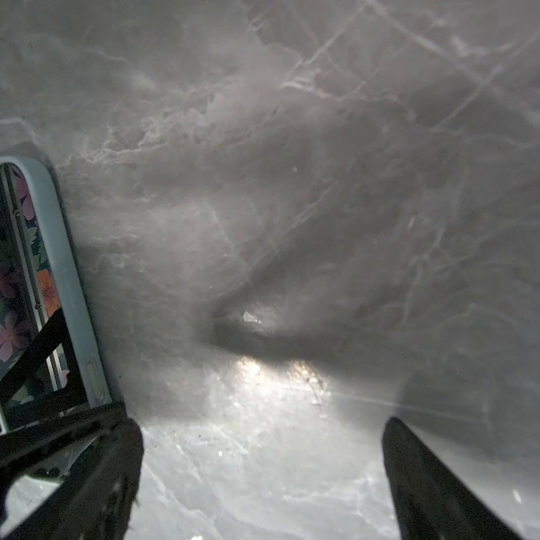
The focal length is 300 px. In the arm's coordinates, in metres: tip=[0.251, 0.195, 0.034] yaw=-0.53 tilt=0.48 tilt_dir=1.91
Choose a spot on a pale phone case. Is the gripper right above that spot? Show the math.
Pale phone case: pixel (71, 280)
Going straight down, the gripper lands at: (276, 391)
Offset right in the picture: about -0.097 m
Offset up in the picture: about 0.035 m
Picture right, in the arm's axes = (cos(yaw), sin(yaw)) = (cos(-0.53), sin(-0.53)) = (0.863, -0.506)
Picture up, in the arm's axes = (-sin(yaw), cos(yaw)) = (0.506, 0.863)
Move = offset right * picture right + offset up * picture up = -0.097 * (0.863, -0.506) + 0.035 * (0.506, 0.863) = (-0.066, 0.079) m
New position = tip + move = (0.251, 0.195) + (-0.066, 0.079) = (0.185, 0.274) m
Length of the move = sqrt((-0.066)^2 + 0.079^2) = 0.103 m
Lined up (within 0.02 m)? 0.103 >= 0.02, so no
